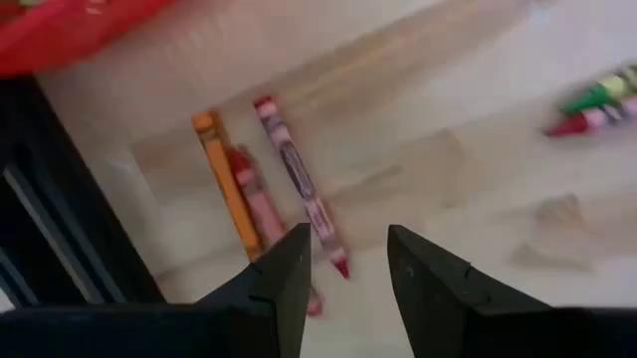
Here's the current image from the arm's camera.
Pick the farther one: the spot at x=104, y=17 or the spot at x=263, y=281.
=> The spot at x=104, y=17 is the farther one.
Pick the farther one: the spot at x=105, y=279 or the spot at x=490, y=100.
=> The spot at x=105, y=279 is the farther one.
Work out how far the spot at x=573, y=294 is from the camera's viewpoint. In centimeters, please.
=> Roughly 14.3 centimeters from the viewpoint.
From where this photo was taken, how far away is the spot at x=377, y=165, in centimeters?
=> That's 14.1 centimeters.
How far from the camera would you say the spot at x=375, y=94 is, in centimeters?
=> It's 13.3 centimeters away.
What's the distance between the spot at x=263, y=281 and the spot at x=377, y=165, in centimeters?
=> That's roughly 8.9 centimeters.
